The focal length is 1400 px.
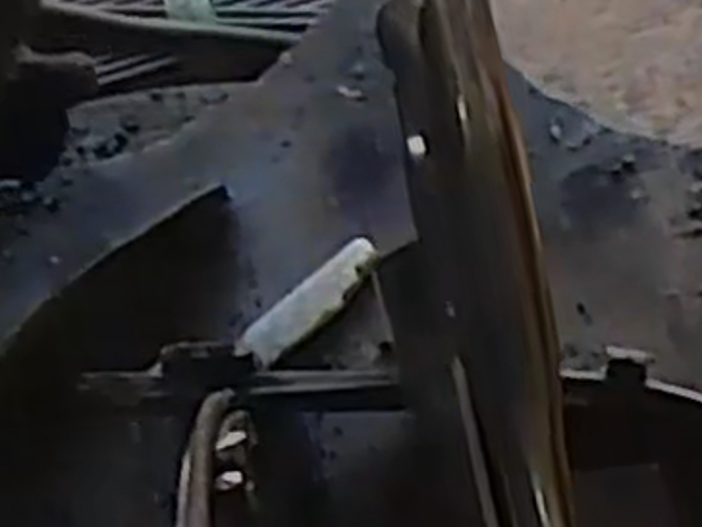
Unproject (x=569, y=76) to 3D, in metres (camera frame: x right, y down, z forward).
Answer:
(0.205, -0.174, 1.317)

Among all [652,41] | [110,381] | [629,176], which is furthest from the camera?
[652,41]

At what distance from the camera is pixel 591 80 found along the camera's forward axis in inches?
51.89

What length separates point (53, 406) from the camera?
1.265 ft

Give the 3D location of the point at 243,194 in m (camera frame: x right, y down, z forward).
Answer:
(-0.030, -0.019, 0.399)

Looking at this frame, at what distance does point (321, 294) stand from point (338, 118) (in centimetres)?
5.3

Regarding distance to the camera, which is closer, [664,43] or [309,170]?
[309,170]

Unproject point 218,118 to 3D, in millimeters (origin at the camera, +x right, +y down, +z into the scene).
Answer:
(-38, -41, 412)

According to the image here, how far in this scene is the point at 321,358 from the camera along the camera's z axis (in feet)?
1.267

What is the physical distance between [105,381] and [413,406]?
8.0 centimetres

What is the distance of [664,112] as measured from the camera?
1307 millimetres

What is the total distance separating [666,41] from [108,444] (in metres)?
1.043

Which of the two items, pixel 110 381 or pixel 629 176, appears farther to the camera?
pixel 629 176

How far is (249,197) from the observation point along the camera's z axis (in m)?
0.399

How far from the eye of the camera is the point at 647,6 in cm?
133.5

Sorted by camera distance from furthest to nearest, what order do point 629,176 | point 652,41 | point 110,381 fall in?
point 652,41 > point 629,176 > point 110,381

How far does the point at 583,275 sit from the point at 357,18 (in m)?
0.098

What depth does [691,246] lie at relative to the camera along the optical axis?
38.6 centimetres

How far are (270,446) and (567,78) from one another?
99.3cm

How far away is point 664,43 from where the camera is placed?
52.26 inches

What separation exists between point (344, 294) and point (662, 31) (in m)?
1.013

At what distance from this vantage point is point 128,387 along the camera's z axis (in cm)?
35.5
